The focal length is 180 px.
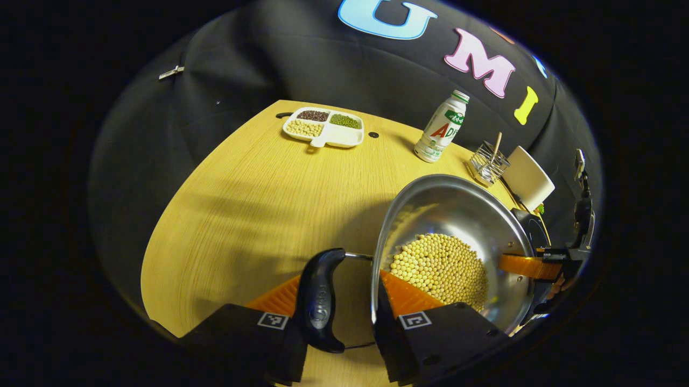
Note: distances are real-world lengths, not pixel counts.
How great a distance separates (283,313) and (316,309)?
0.019m

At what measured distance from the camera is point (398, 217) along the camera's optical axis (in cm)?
17.2

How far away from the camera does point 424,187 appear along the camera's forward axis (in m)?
0.179

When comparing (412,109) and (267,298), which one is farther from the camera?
(412,109)

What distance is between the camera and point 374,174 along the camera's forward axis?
0.904ft

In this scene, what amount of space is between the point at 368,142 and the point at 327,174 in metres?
0.158

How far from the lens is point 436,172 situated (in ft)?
1.109

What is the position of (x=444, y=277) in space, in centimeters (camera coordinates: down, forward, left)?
(11.3, 16.4, -12.4)

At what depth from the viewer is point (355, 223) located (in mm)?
203

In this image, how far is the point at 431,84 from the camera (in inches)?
16.64

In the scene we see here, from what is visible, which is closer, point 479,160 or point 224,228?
point 224,228

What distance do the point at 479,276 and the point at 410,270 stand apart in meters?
0.130

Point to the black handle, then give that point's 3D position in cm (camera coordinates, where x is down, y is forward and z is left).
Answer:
[320, 301], at (7.0, 8.4, 1.4)

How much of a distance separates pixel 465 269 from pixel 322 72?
63.2cm

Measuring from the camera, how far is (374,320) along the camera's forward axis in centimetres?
7.2

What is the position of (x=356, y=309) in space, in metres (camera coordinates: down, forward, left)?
(0.123, 0.133, -0.012)

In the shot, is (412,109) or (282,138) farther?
(412,109)

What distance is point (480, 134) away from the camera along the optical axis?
551mm
